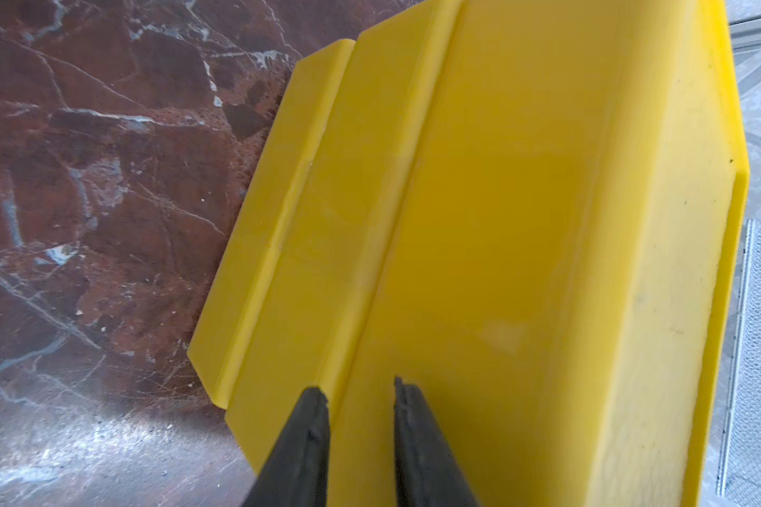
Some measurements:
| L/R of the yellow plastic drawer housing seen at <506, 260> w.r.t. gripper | Right |
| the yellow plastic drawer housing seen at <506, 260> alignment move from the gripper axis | 38 mm right, 33 mm up |
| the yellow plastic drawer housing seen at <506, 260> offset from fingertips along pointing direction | 15 mm |
